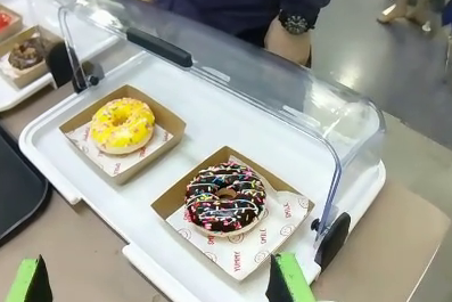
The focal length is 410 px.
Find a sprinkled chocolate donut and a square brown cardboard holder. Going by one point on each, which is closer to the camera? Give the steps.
Sprinkled chocolate donut: at (226, 195), depth ~ 46.0 cm
Square brown cardboard holder: at (165, 117), depth ~ 58.5 cm
Compare the depths: 46.0 < 58.5
Closer to the camera: sprinkled chocolate donut
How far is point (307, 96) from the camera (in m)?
0.359
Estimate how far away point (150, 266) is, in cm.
42.4
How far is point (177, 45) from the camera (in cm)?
41.3
